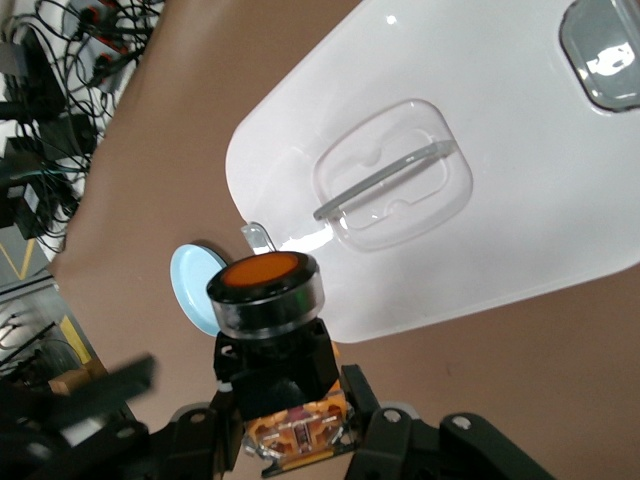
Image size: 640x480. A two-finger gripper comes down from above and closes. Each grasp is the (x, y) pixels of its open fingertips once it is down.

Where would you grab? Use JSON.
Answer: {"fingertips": [[371, 162], [387, 196]]}

